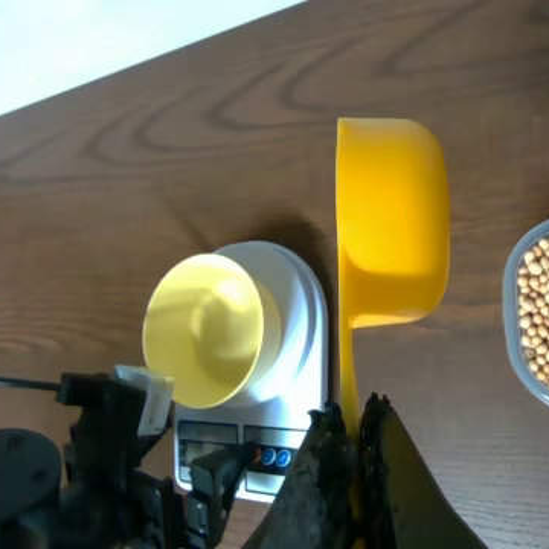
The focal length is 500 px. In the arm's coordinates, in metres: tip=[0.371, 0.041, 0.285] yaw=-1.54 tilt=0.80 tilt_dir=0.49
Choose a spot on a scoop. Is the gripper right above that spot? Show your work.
Scoop: pixel (392, 180)
Going straight down, the gripper lands at: (514, 421)
Offset right in the picture ≈ 0.011 m (measured parallel to the ground, though from here the point appears left of the landing spot)
Offset up in the picture ≈ 0.057 m
Picture right, in the arm's axes = (cos(yaw), sin(yaw)) = (cos(-1.54), sin(-1.54)) = (0.031, -1.000)
Picture up, in the arm's axes = (-sin(yaw), cos(yaw)) = (1.000, 0.031)
Move = offset right × picture right + offset up × picture up = 0.011 × (0.031, -1.000) + 0.057 × (1.000, 0.031) = (0.057, -0.009) m
New position = tip + move = (0.371, 0.041) + (0.057, -0.009) = (0.428, 0.032) m
Length of the move = √(0.057² + (-0.009)²) = 0.058 m
Lined up (within 0.02 m)? 0.058 ≥ 0.02, so no
